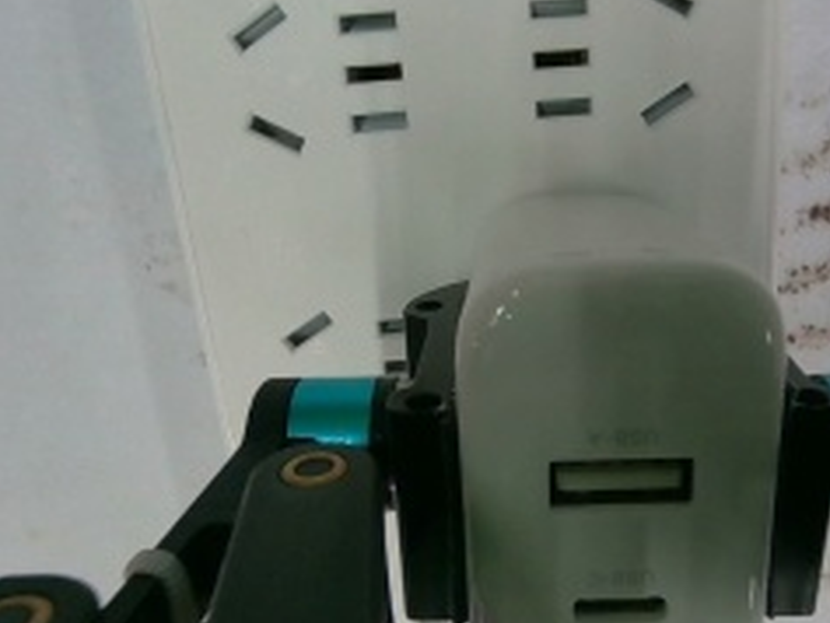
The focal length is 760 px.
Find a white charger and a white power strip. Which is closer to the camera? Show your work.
White charger: at (621, 509), depth ≈ 7.5 cm
White power strip: at (453, 141), depth ≈ 10.6 cm
Comparison: 7.5 < 10.6
Answer: white charger
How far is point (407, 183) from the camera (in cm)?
10.7
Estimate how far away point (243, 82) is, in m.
0.102
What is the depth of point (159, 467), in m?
0.152
